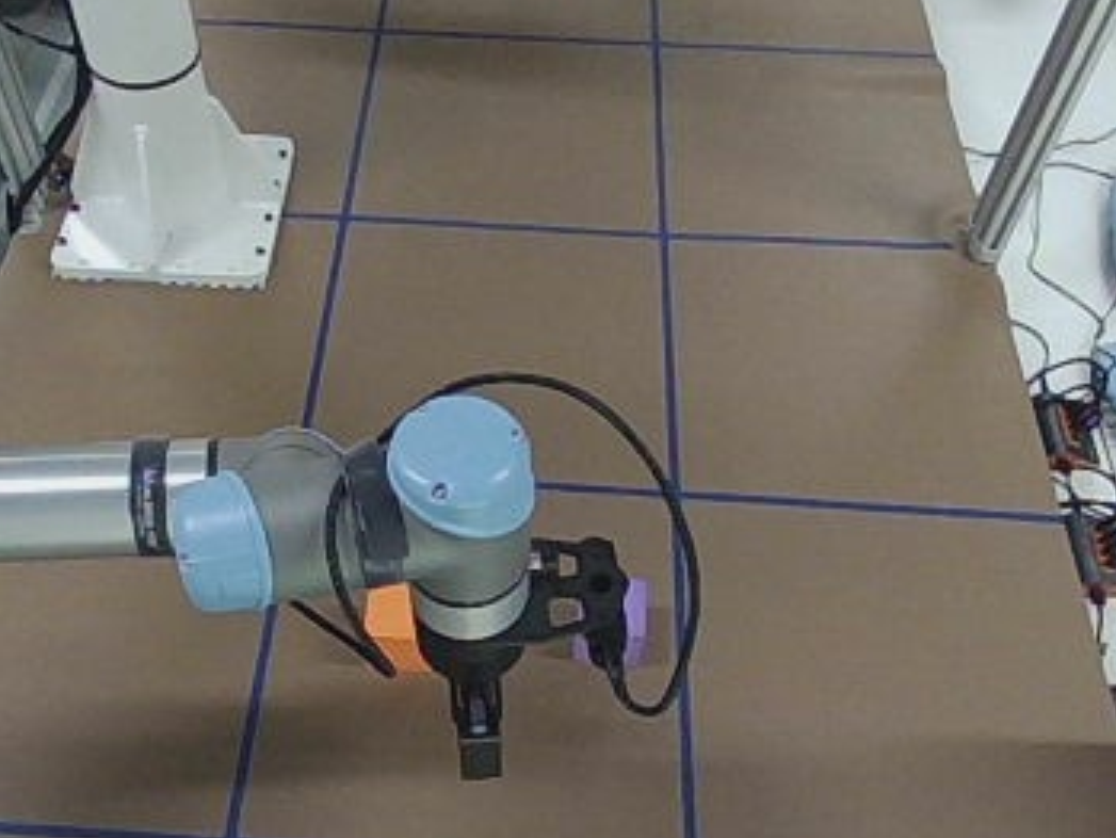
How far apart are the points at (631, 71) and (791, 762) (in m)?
1.026
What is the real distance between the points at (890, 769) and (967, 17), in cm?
140.3
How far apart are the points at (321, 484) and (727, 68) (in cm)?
128.4
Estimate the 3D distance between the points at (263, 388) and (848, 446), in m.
0.643
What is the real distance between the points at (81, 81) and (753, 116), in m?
0.869
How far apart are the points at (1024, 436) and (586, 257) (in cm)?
53.6
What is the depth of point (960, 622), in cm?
115.0
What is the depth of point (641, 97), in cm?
162.3
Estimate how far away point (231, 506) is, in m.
0.618
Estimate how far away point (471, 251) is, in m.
1.445
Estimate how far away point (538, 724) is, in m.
1.086
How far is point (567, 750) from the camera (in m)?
1.070
